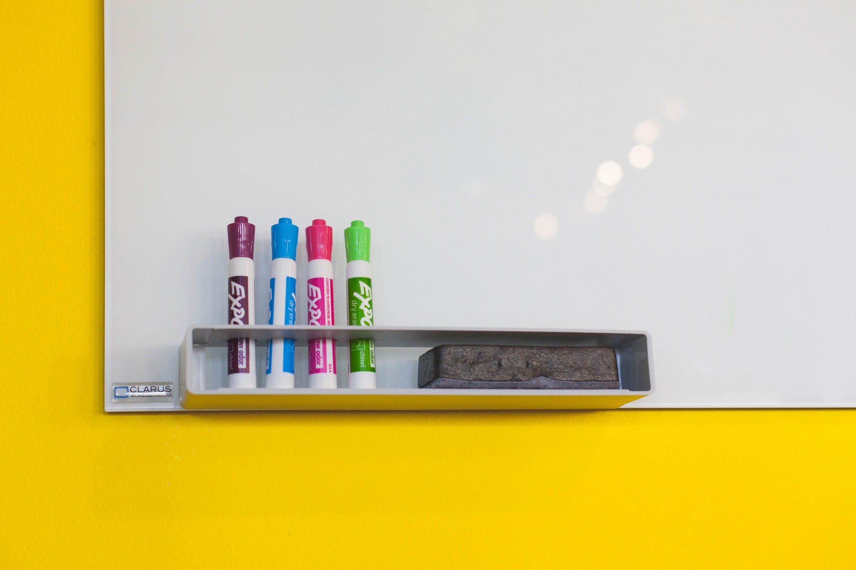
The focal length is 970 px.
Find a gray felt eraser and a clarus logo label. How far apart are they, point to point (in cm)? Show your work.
Gray felt eraser: pixel (520, 368), depth ≈ 67.1 cm
Clarus logo label: pixel (143, 393), depth ≈ 68.9 cm
Offset in the image plane ≈ 26.7 cm
Depth offset = 68.9 - 67.1 = 1.8 cm
Distance = sqrt(offset in the image plane^2 + depth offset^2) = sqrt(26.7^2 + 1.8^2) = 26.8 cm
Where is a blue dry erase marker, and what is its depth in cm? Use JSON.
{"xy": [282, 303], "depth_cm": 68.1}
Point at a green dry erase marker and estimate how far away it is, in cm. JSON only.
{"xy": [360, 304], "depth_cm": 68.9}
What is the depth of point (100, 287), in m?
0.71
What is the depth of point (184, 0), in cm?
76.8
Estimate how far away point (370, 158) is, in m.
0.77
